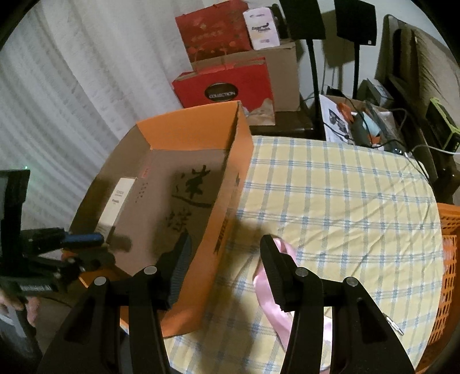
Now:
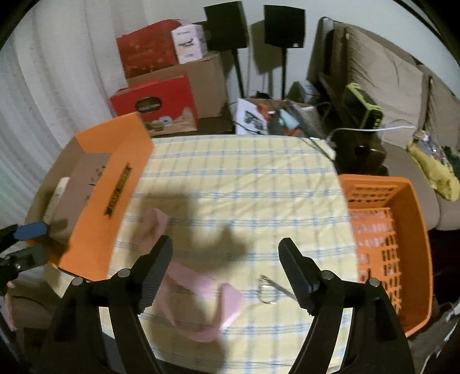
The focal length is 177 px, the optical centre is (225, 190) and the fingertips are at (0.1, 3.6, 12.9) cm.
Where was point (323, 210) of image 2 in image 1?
[429, 244]
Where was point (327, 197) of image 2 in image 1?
[432, 230]
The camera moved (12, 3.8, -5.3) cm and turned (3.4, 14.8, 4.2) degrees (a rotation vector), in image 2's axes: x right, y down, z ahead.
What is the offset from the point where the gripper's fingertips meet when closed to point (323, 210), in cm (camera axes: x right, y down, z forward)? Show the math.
Match in image 1: (429, 244)
Lens distortion: too large to triangulate
Estimated depth: about 22.9 cm
Right of the camera: about 14.3 cm
Down from the camera: about 2.8 cm
Offset = (right, down, depth) - fingertips = (14.3, 2.8, 22.9) - (0.1, 3.6, 12.9) = (14.2, -0.8, 10.0) cm
Between the fingers? no
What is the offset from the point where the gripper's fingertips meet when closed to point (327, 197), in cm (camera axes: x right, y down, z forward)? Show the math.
Match in image 1: (432, 230)
Lens distortion: too large to triangulate
Estimated depth: about 24.0 cm
Right of the camera: about 15.6 cm
Down from the camera: about 1.0 cm
Offset = (right, down, depth) - fingertips = (15.6, 1.0, 24.0) - (0.1, 3.6, 12.9) = (15.5, -2.6, 11.1) cm
Between the fingers? no
